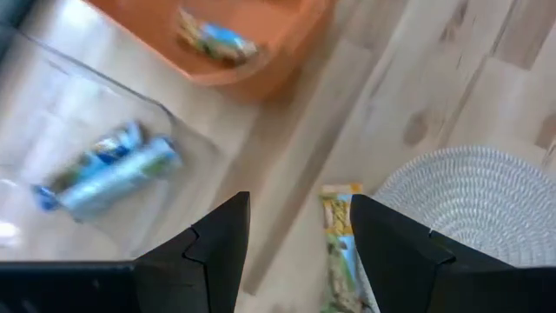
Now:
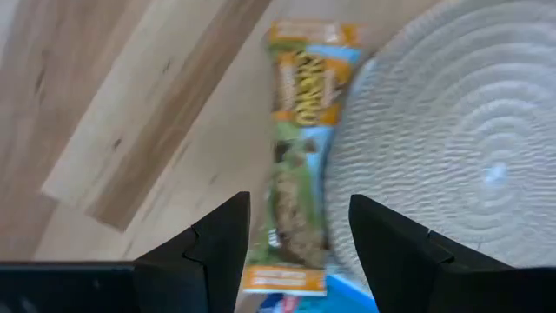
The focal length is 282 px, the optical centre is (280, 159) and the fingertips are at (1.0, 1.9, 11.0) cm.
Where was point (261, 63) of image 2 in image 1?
[315, 207]
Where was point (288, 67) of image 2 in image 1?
[329, 207]
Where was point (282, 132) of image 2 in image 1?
[330, 238]
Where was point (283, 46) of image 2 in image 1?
[326, 196]
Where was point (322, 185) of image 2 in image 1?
[355, 267]
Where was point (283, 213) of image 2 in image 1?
[335, 282]
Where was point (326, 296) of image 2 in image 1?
out of view
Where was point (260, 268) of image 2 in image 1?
out of view
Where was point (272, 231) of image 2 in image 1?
[330, 294]
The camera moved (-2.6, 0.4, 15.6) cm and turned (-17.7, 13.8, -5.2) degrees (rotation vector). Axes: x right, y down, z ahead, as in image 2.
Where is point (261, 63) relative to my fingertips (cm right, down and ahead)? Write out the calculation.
In image 1: (315, 207)
Lens distortion: small
Without the rotation = (315, 207) rotated by (17.7, -13.8, 5.2) degrees = (246, 119)
Shift in y = 119 - 63 = 56 px
Pixels from centre = 119 - 159 = -40 px
Depth = (focal length * move down - pixels from centre * move ahead) / shift = (282 * 0.4 - (-40) * 15.6) / 56 = (112.8 - (-624)) / 56 = 736.8 / 56 = 13.2 cm
Right of the camera = (x - centre x) * depth / focal length = (261 - 280) * 13.2 / 282 = -0.9 cm
Down from the camera = (y - centre y) * depth / focal length = (63 - 159) * 13.2 / 282 = -4.5 cm
Offset = (right, down, depth) - fingertips = (-0.9, -4.5, 13.2) - (1.0, 1.9, 11.0) = (-1.9, -6.4, 2.2) cm
Between the fingers? no
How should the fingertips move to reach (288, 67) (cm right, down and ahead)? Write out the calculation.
In image 1: (329, 207)
Lens distortion: small
Without the rotation = (329, 207) rotated by (17.7, -13.8, 5.2) degrees = (260, 120)
Shift in y = 120 - 67 = 53 px
Pixels from centre = 120 - 159 = -39 px
Depth = (focal length * move down - pixels from centre * move ahead) / shift = (282 * 0.4 - (-39) * 15.6) / 53 = (112.8 - (-608.4)) / 53 = 721.2 / 53 = 13.6 cm
Right of the camera = (x - centre x) * depth / focal length = (288 - 280) * 13.6 / 282 = 0.4 cm
Down from the camera = (y - centre y) * depth / focal length = (67 - 159) * 13.6 / 282 = -4.4 cm
Offset = (right, down, depth) - fingertips = (0.4, -4.4, 13.6) - (1.0, 1.9, 11.0) = (-0.6, -6.3, 2.6) cm
Between the fingers? no
